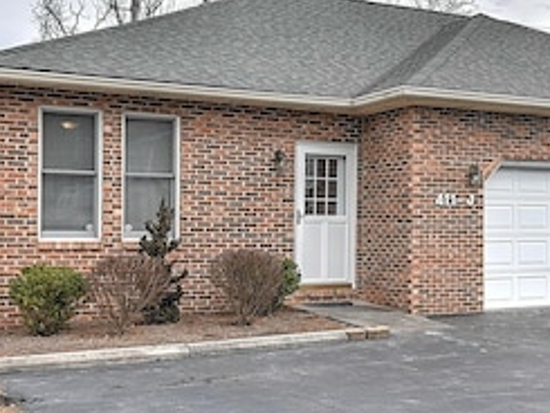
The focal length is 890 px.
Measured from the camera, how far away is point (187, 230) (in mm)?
12311

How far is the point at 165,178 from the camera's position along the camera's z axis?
1232 cm

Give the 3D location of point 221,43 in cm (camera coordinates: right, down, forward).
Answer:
(-78, -246, 1379)

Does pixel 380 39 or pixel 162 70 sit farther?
pixel 380 39

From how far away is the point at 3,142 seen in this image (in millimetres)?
11341

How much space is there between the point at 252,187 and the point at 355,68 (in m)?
2.84

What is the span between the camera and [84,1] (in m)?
32.4

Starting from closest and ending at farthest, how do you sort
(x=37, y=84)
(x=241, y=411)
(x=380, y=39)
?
1. (x=241, y=411)
2. (x=37, y=84)
3. (x=380, y=39)

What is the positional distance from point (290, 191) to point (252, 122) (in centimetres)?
114

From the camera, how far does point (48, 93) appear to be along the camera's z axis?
11629mm

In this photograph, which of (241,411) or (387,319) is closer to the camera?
(241,411)

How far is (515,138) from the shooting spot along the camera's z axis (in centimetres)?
1281

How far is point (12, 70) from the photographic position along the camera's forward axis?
11.0 meters

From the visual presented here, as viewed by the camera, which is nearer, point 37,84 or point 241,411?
point 241,411

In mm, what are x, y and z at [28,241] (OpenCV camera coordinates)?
(-2994, 434, 11496)

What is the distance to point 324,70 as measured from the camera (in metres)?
13.7

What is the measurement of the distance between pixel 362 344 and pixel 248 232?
3.04 meters

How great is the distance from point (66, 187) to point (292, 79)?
3.51m

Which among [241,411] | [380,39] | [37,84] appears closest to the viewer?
[241,411]

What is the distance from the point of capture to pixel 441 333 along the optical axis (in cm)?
1086

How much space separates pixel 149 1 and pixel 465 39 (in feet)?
66.1

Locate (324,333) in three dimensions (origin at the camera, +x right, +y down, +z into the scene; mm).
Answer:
(593, 1495, 10485)

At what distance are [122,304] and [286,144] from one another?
364 centimetres
